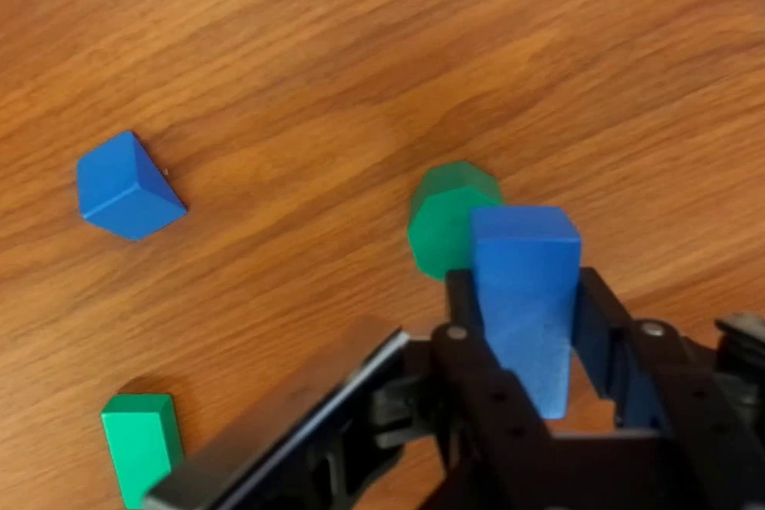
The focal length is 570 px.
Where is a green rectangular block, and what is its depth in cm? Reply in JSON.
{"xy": [139, 414], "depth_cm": 26.9}
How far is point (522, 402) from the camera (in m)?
0.095
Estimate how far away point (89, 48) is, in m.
0.221
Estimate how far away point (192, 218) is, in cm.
24.8
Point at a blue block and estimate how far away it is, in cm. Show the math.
Position in the image: (129, 202)
Edges: (86, 219), (157, 169)
Size in pixels = √((157 - 86)² + (219 - 169)²) = 87 px
Real size ≈ 3.3 cm
Distance = focal length × real size / size in pixels = 570 × 3.3 / 87 = 21.6 cm
